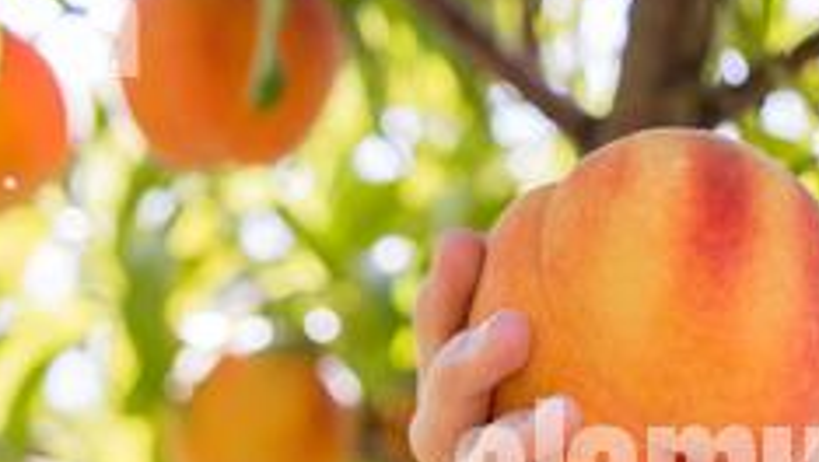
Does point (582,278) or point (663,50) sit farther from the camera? point (663,50)
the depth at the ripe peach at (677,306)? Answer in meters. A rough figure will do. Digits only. 0.80
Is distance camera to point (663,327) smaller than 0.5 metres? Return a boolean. false
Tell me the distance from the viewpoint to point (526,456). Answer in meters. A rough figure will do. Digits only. 0.79
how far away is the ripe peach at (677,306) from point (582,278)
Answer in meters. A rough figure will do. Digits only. 0.02
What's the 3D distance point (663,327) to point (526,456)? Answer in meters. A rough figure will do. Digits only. 0.04
